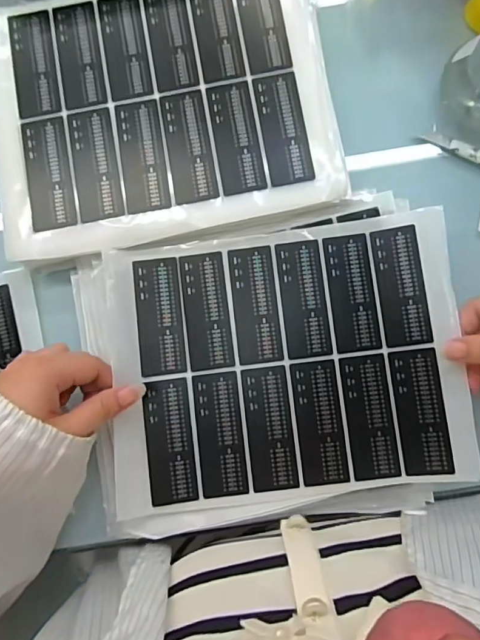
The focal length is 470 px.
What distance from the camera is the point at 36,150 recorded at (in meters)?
0.386

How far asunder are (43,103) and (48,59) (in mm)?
39

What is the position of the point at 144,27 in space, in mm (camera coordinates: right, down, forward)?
(-80, -246, 383)

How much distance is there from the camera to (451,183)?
0.394m

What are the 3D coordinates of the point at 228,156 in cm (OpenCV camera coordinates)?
(-0.9, -13.3, 36.9)

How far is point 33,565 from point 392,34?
581 mm

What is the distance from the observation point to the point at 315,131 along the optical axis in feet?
1.194

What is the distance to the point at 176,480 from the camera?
370 millimetres

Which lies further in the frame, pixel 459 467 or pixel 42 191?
pixel 42 191

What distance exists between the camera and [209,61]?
0.375 m

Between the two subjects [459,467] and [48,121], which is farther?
[48,121]

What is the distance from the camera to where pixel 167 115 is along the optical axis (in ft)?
1.234

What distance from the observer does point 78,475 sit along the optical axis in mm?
355

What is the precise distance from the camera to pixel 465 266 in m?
0.385

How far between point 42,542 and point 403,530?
0.263 m

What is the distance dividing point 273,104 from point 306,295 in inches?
6.20

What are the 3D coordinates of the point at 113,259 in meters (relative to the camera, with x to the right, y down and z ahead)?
(-0.100, -0.050, 0.377)

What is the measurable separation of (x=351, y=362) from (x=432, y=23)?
0.363m

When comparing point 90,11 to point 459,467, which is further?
point 90,11

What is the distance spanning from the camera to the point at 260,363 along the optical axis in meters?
0.371

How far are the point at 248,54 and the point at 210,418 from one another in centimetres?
29.7
